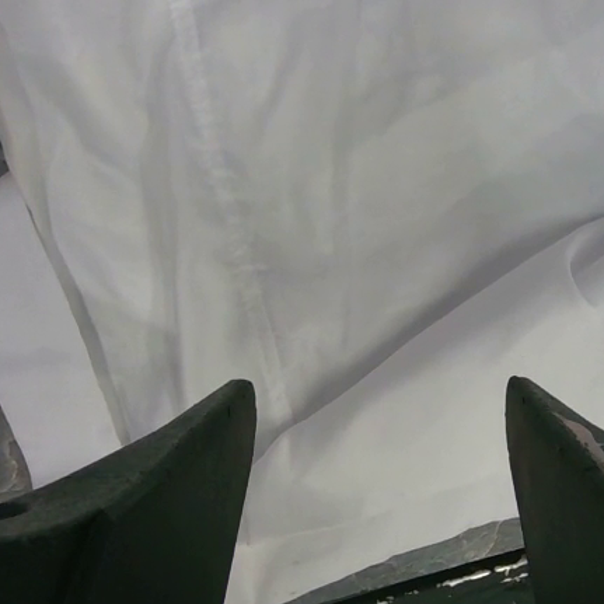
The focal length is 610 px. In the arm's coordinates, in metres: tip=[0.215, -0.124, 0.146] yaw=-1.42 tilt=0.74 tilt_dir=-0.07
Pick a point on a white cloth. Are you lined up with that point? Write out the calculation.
White cloth: at (307, 146)
Where the gripper would land if lowered vertically: (321, 306)
Gap right in the picture ≈ -0.005 m
Gap up in the picture ≈ 0.072 m
Picture right, in the arm's axes = (cos(yaw), sin(yaw)) = (cos(-1.42), sin(-1.42)) = (0.150, -0.989)
Picture up, in the arm's axes = (-sin(yaw), cos(yaw)) = (0.989, 0.150)
Move = gap right × picture right + gap up × picture up = -0.005 × (0.150, -0.989) + 0.072 × (0.989, 0.150) = (0.070, 0.016) m
Target = tip + move = (0.215, -0.124) + (0.070, 0.016) = (0.285, -0.108) m
Length of the move = √(0.070² + 0.016²) = 0.072 m
Lined up (within 0.02 m)? 0.072 ≥ 0.02, so no
